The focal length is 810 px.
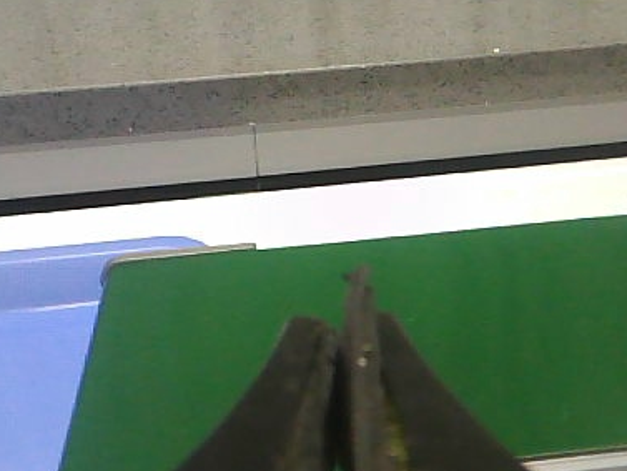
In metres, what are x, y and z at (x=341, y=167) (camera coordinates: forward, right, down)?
(0.602, 0.021, -0.051)

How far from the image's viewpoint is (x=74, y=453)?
0.33 m

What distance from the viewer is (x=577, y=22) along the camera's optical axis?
23.02 inches

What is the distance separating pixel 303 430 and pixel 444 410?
15 millimetres

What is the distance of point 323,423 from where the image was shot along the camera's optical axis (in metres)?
0.09

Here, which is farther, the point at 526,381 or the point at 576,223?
the point at 576,223

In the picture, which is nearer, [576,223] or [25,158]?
[576,223]

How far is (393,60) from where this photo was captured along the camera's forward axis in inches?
21.72

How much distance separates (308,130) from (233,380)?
0.877 feet

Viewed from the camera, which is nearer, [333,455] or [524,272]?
[333,455]

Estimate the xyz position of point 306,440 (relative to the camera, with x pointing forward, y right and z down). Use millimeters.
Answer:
(85, -1, 21)

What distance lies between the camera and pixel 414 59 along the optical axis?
0.55m

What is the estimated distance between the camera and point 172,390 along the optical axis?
35.1 centimetres

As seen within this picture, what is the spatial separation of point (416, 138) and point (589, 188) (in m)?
0.13

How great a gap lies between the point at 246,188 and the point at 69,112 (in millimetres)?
137

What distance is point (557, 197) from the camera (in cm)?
56.8

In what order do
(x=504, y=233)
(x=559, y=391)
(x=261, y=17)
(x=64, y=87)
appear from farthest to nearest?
1. (x=261, y=17)
2. (x=64, y=87)
3. (x=504, y=233)
4. (x=559, y=391)

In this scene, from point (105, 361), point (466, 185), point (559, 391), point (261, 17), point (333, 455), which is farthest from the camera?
point (261, 17)

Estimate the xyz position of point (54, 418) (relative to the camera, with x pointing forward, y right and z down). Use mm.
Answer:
(430, -132, 93)

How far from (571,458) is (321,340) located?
0.23 m

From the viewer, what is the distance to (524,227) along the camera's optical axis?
16.82 inches

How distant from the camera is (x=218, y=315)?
1.276 feet

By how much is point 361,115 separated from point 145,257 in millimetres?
213
